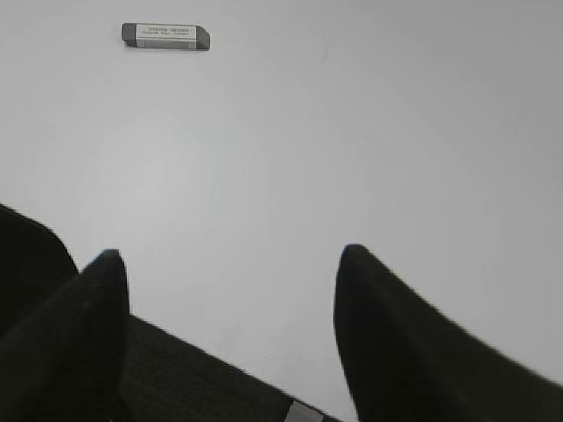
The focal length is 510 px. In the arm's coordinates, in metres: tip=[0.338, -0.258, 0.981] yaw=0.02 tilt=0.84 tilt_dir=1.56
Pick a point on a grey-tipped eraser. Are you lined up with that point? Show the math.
Grey-tipped eraser: at (144, 36)
Going straight down, the gripper lands at: (219, 358)
Gap right in the picture ≈ -0.054 m
Gap up in the picture ≈ 0.222 m
Picture right, in the arm's axes = (cos(yaw), sin(yaw)) = (cos(0.02), sin(0.02)) = (1.000, 0.020)
Picture up, in the arm's axes = (-sin(yaw), cos(yaw)) = (-0.020, 1.000)
Move = gap right × picture right + gap up × picture up = -0.054 × (1.000, 0.020) + 0.222 × (-0.020, 1.000) = (-0.058, 0.221) m
New position = tip + move = (0.338, -0.258) + (-0.058, 0.221) = (0.280, -0.037) m
Distance to move = √((-0.058)² + 0.221²) = 0.228 m
Lined up (within 0.02 m)? 0.228 ≥ 0.02, so no
